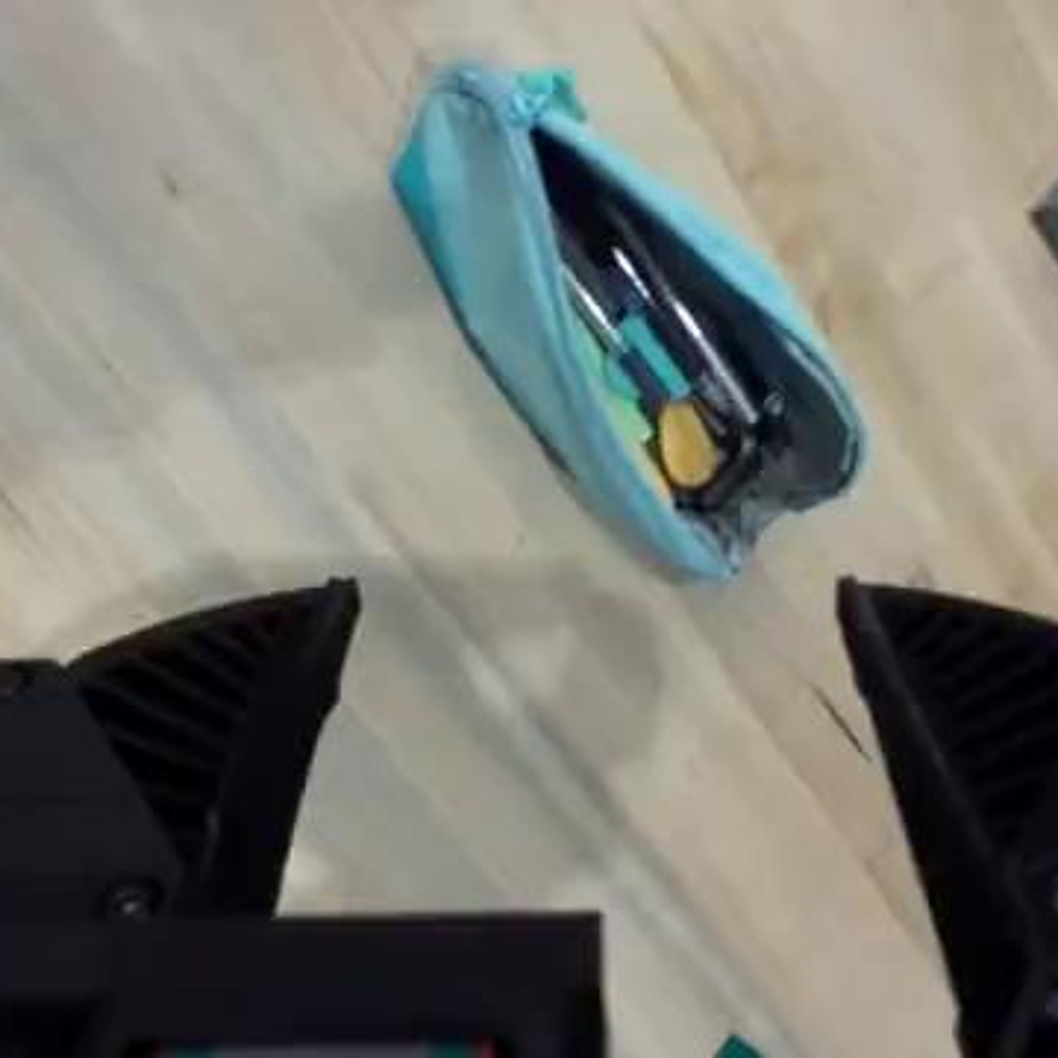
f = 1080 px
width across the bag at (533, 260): 0.110 m
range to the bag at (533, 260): 0.400 m
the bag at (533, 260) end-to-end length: 0.230 m
